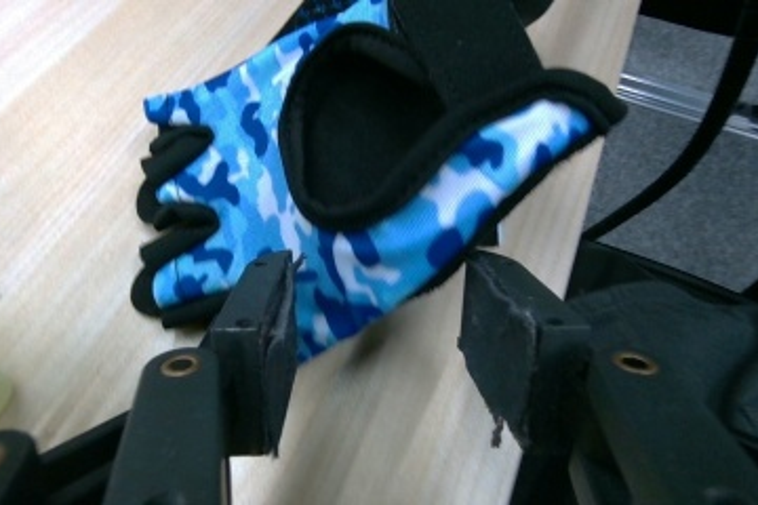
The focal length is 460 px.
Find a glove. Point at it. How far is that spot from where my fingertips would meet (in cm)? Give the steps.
Where the fingertips would meet: pixel (384, 283), depth ≈ 11.4 cm
Glove: pixel (356, 163), depth ≈ 9.5 cm
Forward = object depth - fingertip depth = 9.5 - 11.4 = -1.9 cm
Right of the fingertips ≈ -0.7 cm
Down from the fingertips ≈ -2.6 cm
Total distance = √(forward² + right² + down²) = √((-1.9)² + (-0.7)² + (-2.6)²) = 3.3 cm
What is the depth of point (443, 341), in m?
0.122
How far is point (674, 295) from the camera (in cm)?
22.5
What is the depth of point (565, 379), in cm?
6.7
